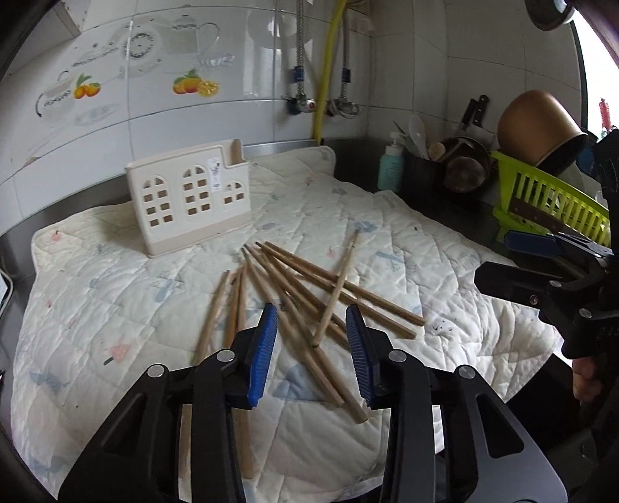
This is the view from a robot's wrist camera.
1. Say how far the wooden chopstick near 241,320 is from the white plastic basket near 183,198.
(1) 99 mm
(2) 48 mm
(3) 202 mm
(3)
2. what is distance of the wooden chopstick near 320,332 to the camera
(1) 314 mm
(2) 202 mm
(2)
